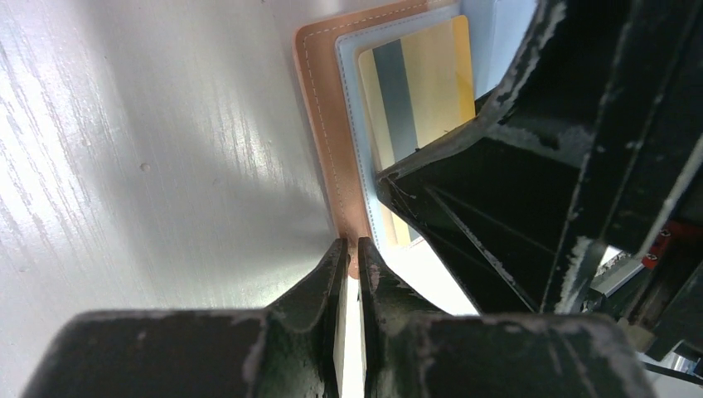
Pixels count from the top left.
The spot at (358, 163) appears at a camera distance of 0.137 metres.
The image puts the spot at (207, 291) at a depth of 0.125 metres.
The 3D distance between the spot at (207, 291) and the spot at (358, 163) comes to 0.071 metres.
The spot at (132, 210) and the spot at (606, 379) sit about 0.115 metres from each other.
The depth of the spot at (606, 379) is 0.029 metres.
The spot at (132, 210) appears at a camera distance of 0.104 metres.
